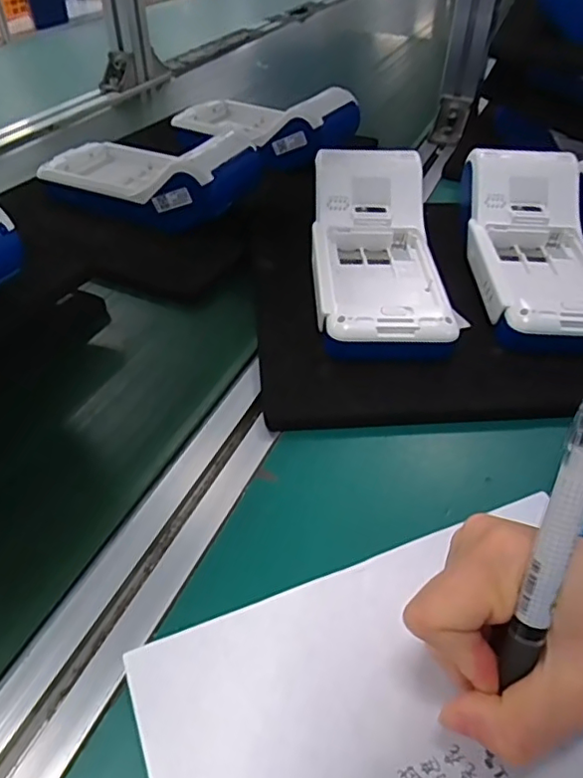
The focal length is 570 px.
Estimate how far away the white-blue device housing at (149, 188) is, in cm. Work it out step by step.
Opposite edges: (37, 178), (261, 162)
Physical span ~ 19.3 cm
Apparent span = sqrt((261 - 37)**2 + (178 - 162)**2) = 225 px
Depth = focal length * physical span / apparent span = 570 * 19.3 / 225 = 48.9 cm
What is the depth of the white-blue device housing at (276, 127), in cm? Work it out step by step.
Opposite edges: (172, 126), (358, 105)
Physical span ~ 19.2 cm
Apparent span = sqrt((358 - 172)**2 + (126 - 105)**2) = 187 px
Depth = focal length * physical span / apparent span = 570 * 19.2 / 187 = 58.5 cm
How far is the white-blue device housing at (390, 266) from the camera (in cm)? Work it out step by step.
Opposite edges: (389, 149), (389, 358)
Physical span ~ 13.9 cm
Apparent span = 358 - 149 = 209 px
Depth = focal length * physical span / apparent span = 570 * 13.9 / 209 = 37.9 cm
